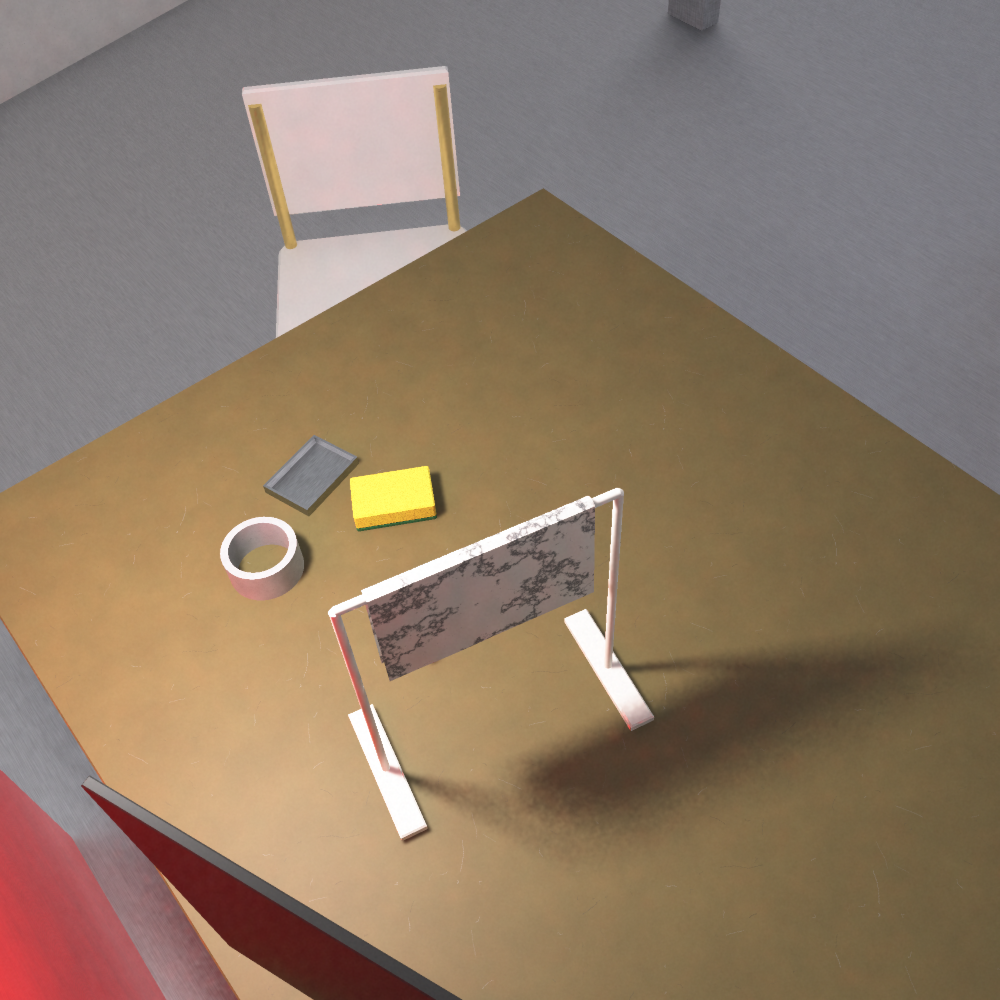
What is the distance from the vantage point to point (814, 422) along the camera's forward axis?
4.743 feet

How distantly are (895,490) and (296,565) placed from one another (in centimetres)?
77.7

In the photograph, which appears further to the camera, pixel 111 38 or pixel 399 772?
pixel 111 38

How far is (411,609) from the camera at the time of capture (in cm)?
93.5

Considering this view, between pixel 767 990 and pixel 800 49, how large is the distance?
11.328 ft

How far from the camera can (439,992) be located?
570 mm

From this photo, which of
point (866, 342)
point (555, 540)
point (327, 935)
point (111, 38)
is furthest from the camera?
point (111, 38)

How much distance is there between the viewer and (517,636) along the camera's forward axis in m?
1.263

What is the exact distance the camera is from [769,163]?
3284 mm

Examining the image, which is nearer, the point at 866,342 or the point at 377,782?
the point at 377,782

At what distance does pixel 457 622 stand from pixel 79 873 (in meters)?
1.271

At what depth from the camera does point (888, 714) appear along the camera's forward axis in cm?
117.8

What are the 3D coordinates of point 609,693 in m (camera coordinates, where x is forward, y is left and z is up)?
(1.202, -0.125, -0.221)

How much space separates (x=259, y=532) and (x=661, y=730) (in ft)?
1.834

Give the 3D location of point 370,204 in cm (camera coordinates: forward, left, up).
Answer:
(236.4, 29.1, 66.5)

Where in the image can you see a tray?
[311,475]

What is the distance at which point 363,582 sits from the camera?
4.337 feet

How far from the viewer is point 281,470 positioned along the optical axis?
4.667ft
